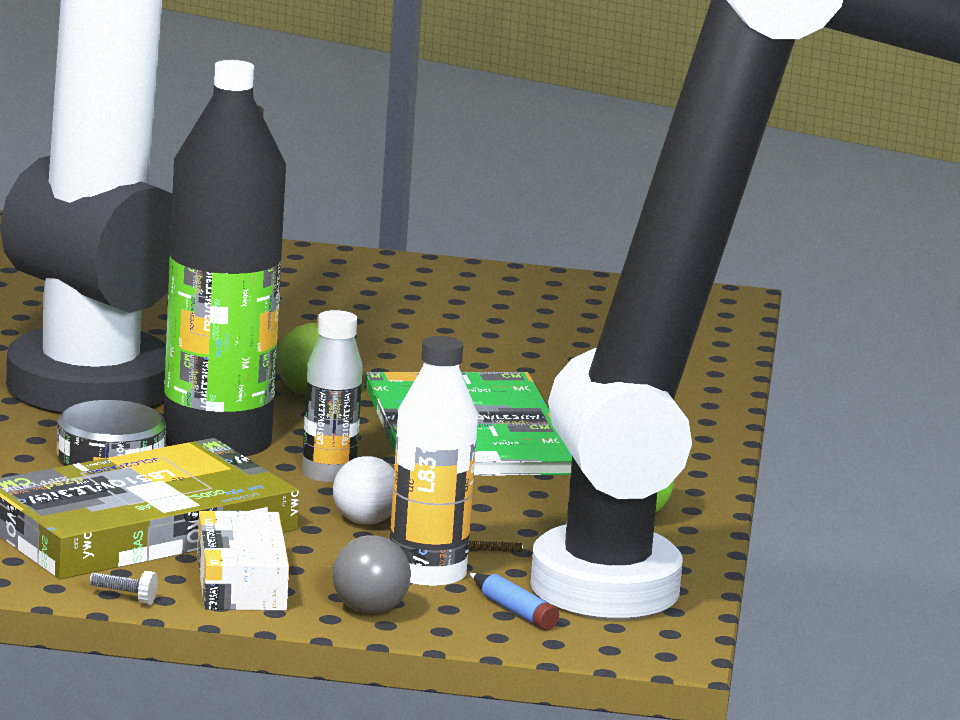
Measured along its longest side, the bottle seen at (332, 398) is about 0.14 m.
Side to side, the width of the bottle seen at (332, 398) is about 0.04 m.
The distance from the can seen at (107, 430) to the bottle seen at (332, 398) is 0.18 m.
The ball seen at (371, 574) is approximately 0.06 m in width.
